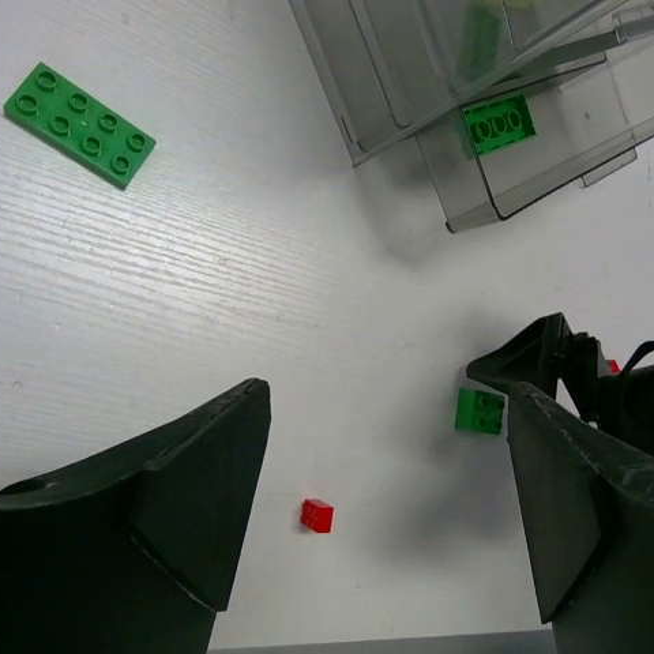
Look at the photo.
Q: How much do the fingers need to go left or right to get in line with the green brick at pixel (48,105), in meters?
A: 0.180 meters to the left.
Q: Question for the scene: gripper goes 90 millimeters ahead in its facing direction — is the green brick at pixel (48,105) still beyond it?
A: Yep.
